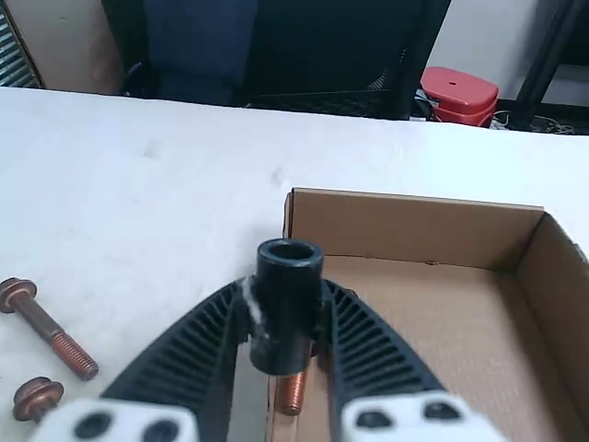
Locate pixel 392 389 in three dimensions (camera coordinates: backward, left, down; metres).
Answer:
(-0.084, -0.018, 0.034)

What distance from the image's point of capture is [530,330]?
26.2 centimetres

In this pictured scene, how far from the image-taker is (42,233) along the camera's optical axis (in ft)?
0.997

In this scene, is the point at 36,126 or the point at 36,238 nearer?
the point at 36,238

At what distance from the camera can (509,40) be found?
1.846m

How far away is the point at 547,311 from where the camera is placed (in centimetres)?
25.5

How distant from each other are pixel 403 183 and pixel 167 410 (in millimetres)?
348

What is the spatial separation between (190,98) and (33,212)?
0.351 meters

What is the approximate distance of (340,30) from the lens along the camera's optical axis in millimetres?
692

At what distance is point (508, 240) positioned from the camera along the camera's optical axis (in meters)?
0.272

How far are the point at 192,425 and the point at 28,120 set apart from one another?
0.466m

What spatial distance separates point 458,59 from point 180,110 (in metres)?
1.752

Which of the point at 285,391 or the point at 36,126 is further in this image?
the point at 36,126

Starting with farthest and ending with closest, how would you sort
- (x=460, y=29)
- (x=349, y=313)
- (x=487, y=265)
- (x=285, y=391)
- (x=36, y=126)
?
(x=460, y=29) > (x=36, y=126) > (x=487, y=265) > (x=285, y=391) > (x=349, y=313)

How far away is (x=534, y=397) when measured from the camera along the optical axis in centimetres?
22.8

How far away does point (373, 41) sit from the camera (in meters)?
0.724

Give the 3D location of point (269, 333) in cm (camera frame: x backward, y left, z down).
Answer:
(-12.4, 1.0, 3.4)
